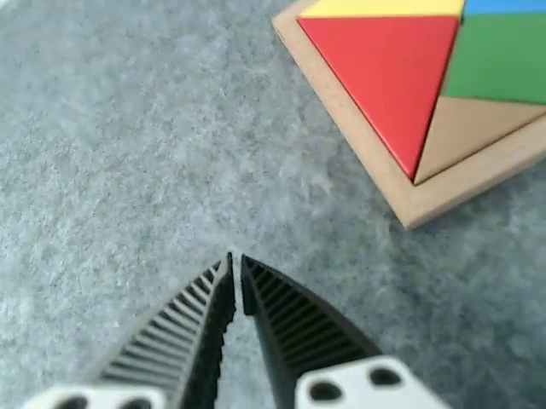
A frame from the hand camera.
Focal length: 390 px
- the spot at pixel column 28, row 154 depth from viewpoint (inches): 9
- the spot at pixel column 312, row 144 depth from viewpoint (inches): 6
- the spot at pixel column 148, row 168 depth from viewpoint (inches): 7
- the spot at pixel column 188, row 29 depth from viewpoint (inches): 8
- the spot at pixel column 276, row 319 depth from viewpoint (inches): 4
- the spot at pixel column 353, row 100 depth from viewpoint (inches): 6
